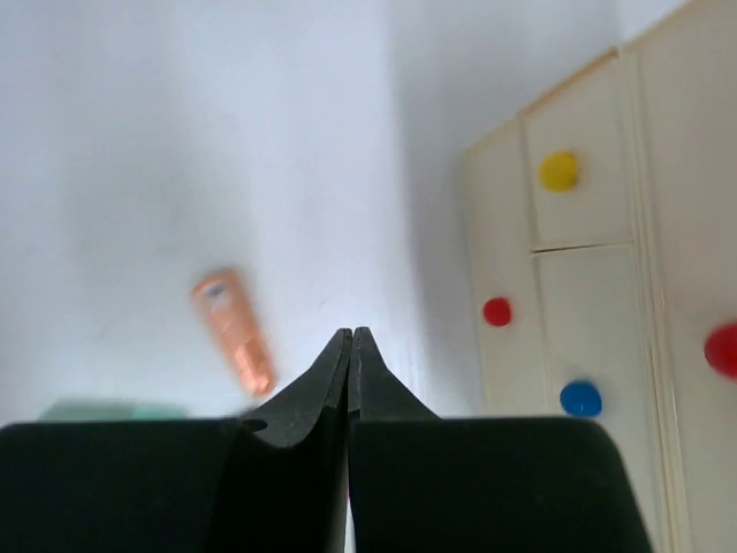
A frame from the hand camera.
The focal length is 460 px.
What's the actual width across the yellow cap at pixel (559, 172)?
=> 0.020 meters.
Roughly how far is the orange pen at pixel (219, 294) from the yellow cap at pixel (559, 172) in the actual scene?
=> 0.209 meters.
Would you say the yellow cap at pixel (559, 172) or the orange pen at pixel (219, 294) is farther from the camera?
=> The orange pen.
